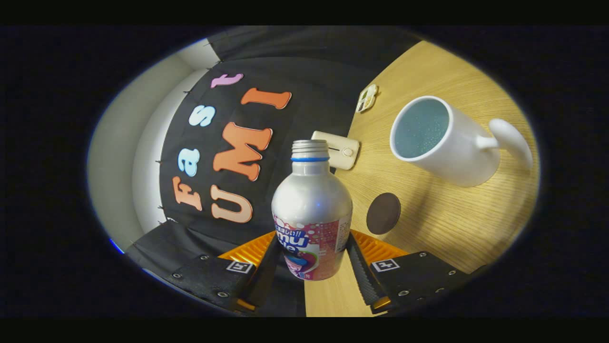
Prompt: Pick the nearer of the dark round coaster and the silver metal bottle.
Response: the silver metal bottle

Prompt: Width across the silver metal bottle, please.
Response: 6.0 cm

